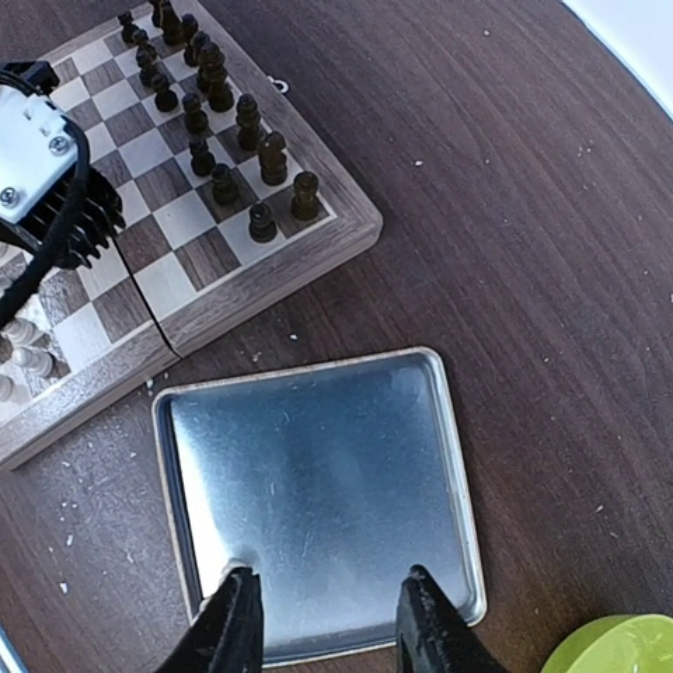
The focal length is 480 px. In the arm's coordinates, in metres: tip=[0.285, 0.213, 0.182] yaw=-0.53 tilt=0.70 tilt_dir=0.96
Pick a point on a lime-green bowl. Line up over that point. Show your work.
Lime-green bowl: at (620, 644)
Where the gripper would land: (310, 514)
Offset right in the image ≈ 0.201 m
Offset up in the image ≈ -0.109 m
Image right, in the arm's axes = (cos(yaw), sin(yaw)) = (cos(-0.53), sin(-0.53)) = (0.863, -0.506)
Image up, in the arm's axes = (-sin(yaw), cos(yaw)) = (0.506, 0.863)
Move = offset right · image right + offset up · image up = 0.201 · (0.863, -0.506) + (-0.109) · (0.506, 0.863) = (0.118, -0.196) m
Target = tip + move = (0.285, 0.213) + (0.118, -0.196) = (0.403, 0.017) m
Length of the move = √(0.118² + (-0.196)²) = 0.229 m
Already lined up (within 0.02 m)? 0.229 ≥ 0.02, so no
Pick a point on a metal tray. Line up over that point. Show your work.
Metal tray: at (318, 477)
Where the gripper would land: (310, 514)
Offset right in the image ≈ 0.006 m
Offset up in the image ≈ 0.022 m
Image right, in the arm's axes = (cos(yaw), sin(yaw)) = (cos(-0.53), sin(-0.53)) = (0.863, -0.506)
Image up, in the arm's axes = (-sin(yaw), cos(yaw)) = (0.506, 0.863)
Move = offset right · image right + offset up · image up = 0.006 · (0.863, -0.506) + 0.022 · (0.506, 0.863) = (0.016, 0.016) m
Target = tip + move = (0.285, 0.213) + (0.016, 0.016) = (0.301, 0.229) m
Length of the move = √(0.016² + 0.016²) = 0.023 m
Already lined up (within 0.02 m)? 0.023 ≥ 0.02, so no
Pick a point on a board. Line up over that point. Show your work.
Board: at (184, 274)
Where the gripper would land: (310, 514)
Offset right in the image ≈ -0.070 m
Offset up in the image ≈ 0.134 m
Image right, in the arm's axes = (cos(yaw), sin(yaw)) = (cos(-0.53), sin(-0.53)) = (0.863, -0.506)
Image up, in the arm's axes = (-sin(yaw), cos(yaw)) = (0.506, 0.863)
Move = offset right · image right + offset up · image up = -0.070 · (0.863, -0.506) + 0.134 · (0.506, 0.863) = (0.007, 0.151) m
Target = tip + move = (0.285, 0.213) + (0.007, 0.151) = (0.292, 0.364) m
Length of the move = √(0.007² + 0.151²) = 0.151 m
Already lined up (within 0.02 m)? 0.151 ≥ 0.02, so no
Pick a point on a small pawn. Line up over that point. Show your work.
Small pawn: at (196, 119)
Where the gripper would land: (310, 514)
Offset right in the image ≈ -0.071 m
Offset up in the image ≈ 0.238 m
Image right, in the arm's axes = (cos(yaw), sin(yaw)) = (cos(-0.53), sin(-0.53)) = (0.863, -0.506)
Image up, in the arm's axes = (-sin(yaw), cos(yaw)) = (0.506, 0.863)
Move = offset right · image right + offset up · image up = -0.071 · (0.863, -0.506) + 0.238 · (0.506, 0.863) = (0.059, 0.241) m
Target = tip + move = (0.285, 0.213) + (0.059, 0.241) = (0.344, 0.454) m
Length of the move = √(0.059² + 0.241²) = 0.248 m
Already lined up (within 0.02 m)? 0.248 ≥ 0.02, so no
